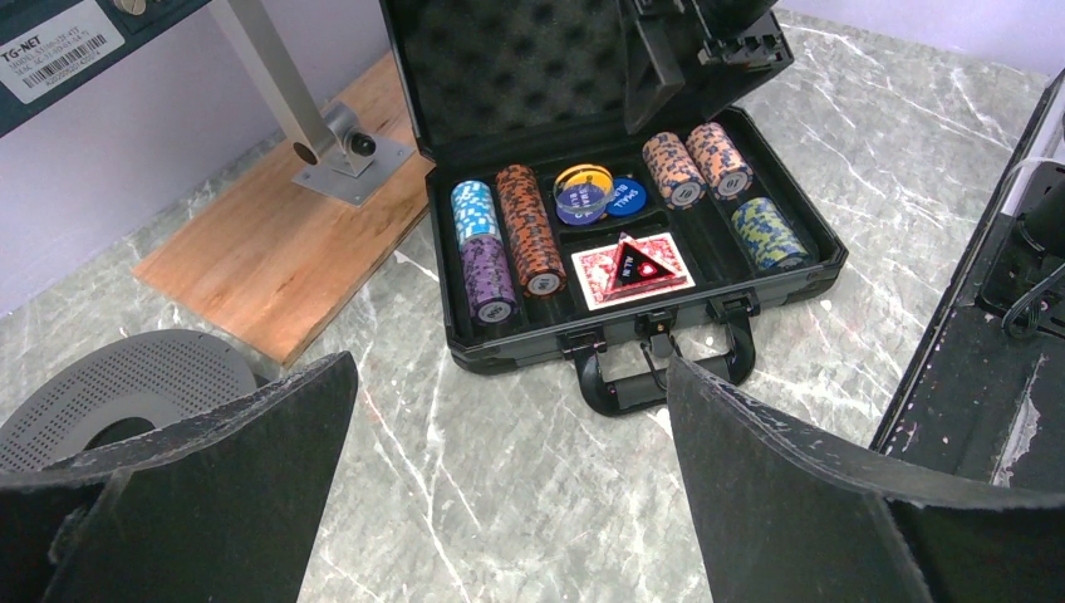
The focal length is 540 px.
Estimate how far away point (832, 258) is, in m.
0.421
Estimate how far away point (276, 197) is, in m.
0.579
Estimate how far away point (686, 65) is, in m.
0.410
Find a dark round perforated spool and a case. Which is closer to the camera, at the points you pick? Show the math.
Dark round perforated spool: at (165, 376), depth ≈ 39.8 cm
Case: at (523, 69), depth ≈ 51.9 cm
Depths: 39.8 < 51.9
Closer to the camera: dark round perforated spool
